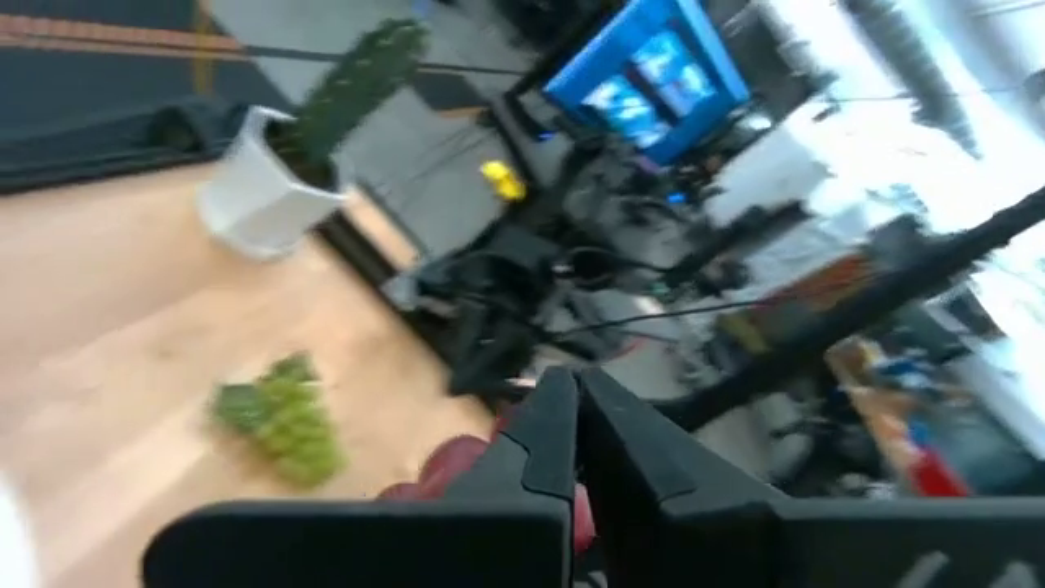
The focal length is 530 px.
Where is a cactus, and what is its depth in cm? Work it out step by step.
Position in the image: (371, 72)
Endpoints: (330, 72), (371, 111)
Size in pixels = √((371 - 330)² + (111 - 72)²) = 57 px
Real size ≈ 5.8 cm
Depth = focal length · real size / size in pixels = 530 · 5.8 / 57 = 53.9 cm
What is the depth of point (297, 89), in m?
2.764
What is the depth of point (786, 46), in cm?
424.3
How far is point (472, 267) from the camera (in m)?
0.474
